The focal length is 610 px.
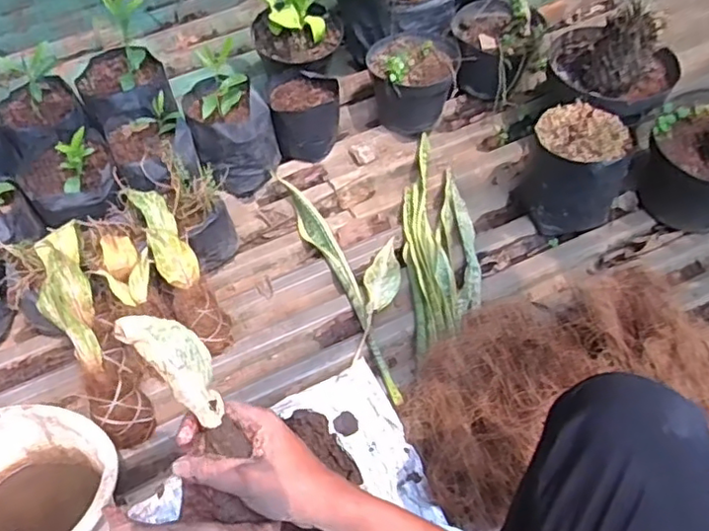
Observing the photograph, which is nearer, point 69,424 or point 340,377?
point 69,424

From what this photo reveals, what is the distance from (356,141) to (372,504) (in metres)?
0.893

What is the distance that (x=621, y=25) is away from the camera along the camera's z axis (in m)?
1.082

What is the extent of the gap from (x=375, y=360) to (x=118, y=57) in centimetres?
73.5

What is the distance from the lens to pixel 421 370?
0.921 meters

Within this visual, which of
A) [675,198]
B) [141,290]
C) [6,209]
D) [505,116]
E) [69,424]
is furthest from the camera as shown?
[505,116]

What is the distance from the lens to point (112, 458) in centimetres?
69.0

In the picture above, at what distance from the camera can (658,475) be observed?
1.483 ft

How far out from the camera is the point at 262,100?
112.7cm

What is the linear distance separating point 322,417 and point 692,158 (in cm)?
71.5

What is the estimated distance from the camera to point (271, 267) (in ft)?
3.516

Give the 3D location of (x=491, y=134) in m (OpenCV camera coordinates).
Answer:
(0.257, -0.243, 1.248)

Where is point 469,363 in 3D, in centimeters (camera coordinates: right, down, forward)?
(15.7, 14.0, 85.1)

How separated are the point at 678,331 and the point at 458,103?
63.8 cm

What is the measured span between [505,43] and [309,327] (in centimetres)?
68.3

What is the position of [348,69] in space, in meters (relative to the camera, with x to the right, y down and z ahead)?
(-0.022, -0.421, 1.418)

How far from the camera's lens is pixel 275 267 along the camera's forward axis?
3.519ft

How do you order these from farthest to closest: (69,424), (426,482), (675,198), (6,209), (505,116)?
(505,116), (675,198), (6,209), (426,482), (69,424)

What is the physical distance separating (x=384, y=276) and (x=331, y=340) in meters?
0.146

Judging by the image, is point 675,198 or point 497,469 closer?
point 497,469

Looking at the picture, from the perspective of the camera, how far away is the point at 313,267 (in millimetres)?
1061

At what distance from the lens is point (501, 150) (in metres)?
1.227

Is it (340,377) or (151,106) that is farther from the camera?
(151,106)
